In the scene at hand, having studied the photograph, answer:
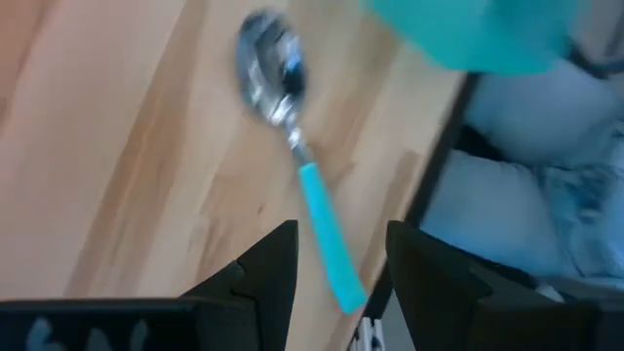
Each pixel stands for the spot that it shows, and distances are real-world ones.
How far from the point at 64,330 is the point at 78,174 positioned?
142 mm

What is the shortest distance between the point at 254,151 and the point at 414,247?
12.1 centimetres

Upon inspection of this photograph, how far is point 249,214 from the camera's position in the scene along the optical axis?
0.616ft

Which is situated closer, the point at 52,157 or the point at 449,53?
the point at 52,157

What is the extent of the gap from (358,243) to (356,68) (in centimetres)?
11.8

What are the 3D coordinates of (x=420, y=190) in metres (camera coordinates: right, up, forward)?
(0.079, -0.009, 0.235)

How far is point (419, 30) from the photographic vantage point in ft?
0.686

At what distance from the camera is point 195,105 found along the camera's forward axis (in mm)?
164

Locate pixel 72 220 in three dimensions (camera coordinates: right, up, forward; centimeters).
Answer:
(-11.7, -2.1, 15.1)

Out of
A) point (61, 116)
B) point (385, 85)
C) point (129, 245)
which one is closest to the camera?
point (61, 116)

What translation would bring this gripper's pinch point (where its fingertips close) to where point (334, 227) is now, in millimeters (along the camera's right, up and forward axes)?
(3, -13, 96)

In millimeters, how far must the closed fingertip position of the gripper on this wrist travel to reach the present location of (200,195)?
98

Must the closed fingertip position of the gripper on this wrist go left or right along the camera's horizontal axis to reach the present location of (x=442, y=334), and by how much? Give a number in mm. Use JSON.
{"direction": "right", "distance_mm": 18}

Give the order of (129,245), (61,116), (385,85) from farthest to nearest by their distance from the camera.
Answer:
(385,85) → (129,245) → (61,116)

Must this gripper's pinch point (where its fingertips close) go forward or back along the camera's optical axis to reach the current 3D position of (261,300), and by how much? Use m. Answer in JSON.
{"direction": "back", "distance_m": 0.049}

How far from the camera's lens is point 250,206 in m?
0.187

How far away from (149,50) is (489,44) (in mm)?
203

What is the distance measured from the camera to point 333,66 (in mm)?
192

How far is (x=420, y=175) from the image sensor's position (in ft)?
0.767

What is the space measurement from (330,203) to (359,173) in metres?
0.029

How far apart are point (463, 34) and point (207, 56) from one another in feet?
0.556

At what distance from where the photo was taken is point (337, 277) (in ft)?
0.697

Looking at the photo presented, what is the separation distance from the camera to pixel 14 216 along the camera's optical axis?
0.466ft

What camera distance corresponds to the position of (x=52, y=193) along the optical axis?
146 mm

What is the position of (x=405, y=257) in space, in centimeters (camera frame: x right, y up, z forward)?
(2.5, -2.2, 8.8)

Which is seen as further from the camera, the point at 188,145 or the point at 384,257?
the point at 384,257

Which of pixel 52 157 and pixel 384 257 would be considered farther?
pixel 384 257
